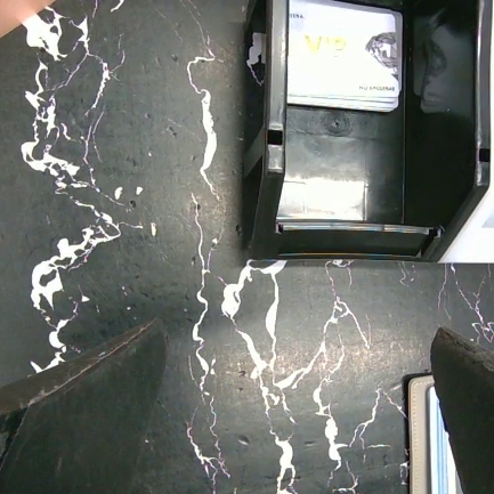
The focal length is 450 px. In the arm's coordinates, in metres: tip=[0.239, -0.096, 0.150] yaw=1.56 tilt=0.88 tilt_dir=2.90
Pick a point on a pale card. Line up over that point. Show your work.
Pale card: at (345, 54)
Going straight down, the gripper lands at: (241, 302)
Error right in the image ≈ 0.062 m
Error up in the image ≈ 0.158 m
Image right, in the arm's axes = (cos(yaw), sin(yaw)) = (cos(1.56), sin(1.56)) = (0.011, 1.000)
Image up, in the arm's axes = (-sin(yaw), cos(yaw)) = (-1.000, 0.011)
Move = error right × image right + error up × image up = 0.062 × (0.011, 1.000) + 0.158 × (-1.000, 0.011) = (-0.157, 0.064) m
Goal = tip + move = (0.239, -0.096) + (-0.157, 0.064) = (0.082, -0.032) m
Distance to move = √((-0.157)² + 0.064²) = 0.170 m
Lined up before the move (within 0.02 m)? 0.170 ≥ 0.02, so no
